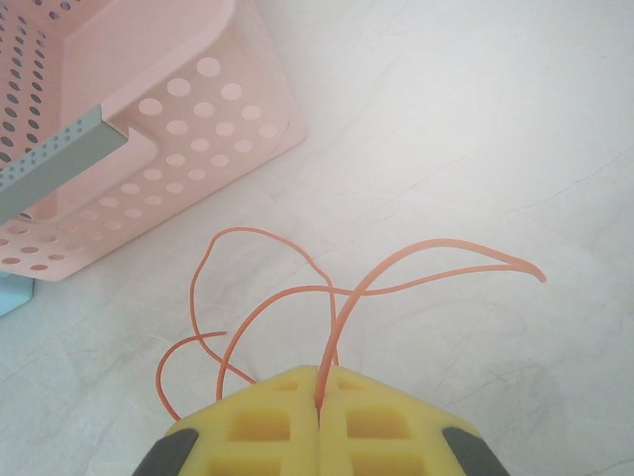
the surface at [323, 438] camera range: 61 millimeters.
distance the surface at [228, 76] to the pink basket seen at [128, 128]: 44 millimeters.
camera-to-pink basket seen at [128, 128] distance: 152 millimeters.
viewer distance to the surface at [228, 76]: 151 millimeters.
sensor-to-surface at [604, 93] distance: 153 millimeters.
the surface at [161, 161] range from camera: 180 millimeters.
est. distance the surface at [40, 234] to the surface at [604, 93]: 266 millimeters.
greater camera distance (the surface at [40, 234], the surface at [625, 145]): The surface at [40, 234].
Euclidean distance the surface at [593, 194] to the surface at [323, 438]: 139 millimeters.
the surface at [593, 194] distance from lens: 142 millimeters.
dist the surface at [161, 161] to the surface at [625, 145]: 190 millimeters.
